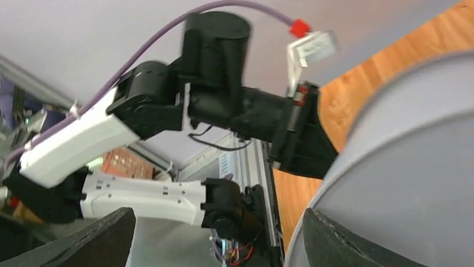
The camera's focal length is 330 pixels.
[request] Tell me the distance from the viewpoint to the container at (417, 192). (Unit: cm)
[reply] 12.0 centimeters
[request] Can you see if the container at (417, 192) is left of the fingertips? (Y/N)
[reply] N
